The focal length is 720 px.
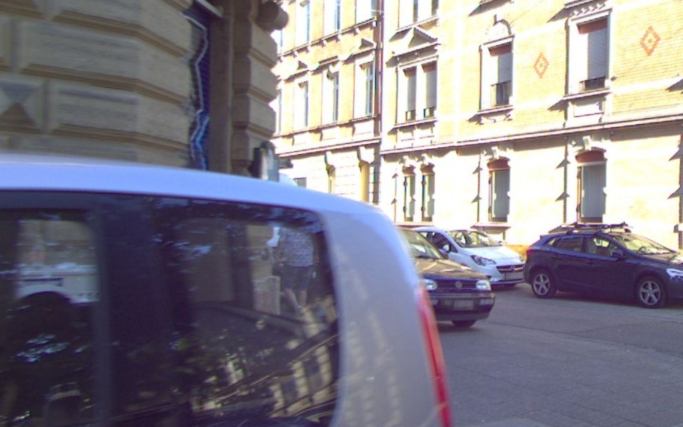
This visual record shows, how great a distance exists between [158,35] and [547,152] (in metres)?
16.2

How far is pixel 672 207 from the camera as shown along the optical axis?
16.3 meters

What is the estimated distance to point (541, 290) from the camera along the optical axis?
1511 centimetres

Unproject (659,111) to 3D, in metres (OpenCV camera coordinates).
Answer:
(7.66, -2.39, 16.60)

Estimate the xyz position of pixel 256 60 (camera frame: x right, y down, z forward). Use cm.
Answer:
(-77, -138, 708)

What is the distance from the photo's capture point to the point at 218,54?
22.9 feet

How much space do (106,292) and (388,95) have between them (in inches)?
981

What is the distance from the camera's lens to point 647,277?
12.9m

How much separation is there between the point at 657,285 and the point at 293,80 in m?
23.0

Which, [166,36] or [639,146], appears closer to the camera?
[166,36]

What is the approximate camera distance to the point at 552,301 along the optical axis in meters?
14.2

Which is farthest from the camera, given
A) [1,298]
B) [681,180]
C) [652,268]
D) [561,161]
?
[561,161]

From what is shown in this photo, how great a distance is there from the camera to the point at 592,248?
562 inches

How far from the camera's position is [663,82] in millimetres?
16672

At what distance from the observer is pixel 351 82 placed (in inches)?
1150

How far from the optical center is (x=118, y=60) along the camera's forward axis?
5.00m

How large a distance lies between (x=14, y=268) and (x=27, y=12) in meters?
2.93

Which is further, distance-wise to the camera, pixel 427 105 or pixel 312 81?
pixel 312 81

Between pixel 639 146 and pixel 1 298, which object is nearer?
pixel 1 298

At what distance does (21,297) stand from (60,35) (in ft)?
9.14

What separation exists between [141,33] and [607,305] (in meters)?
10.6

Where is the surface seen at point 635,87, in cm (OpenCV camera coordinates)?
(738, -307, 1736)

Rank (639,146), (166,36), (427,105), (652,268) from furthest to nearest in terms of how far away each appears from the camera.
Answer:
(427,105)
(639,146)
(652,268)
(166,36)
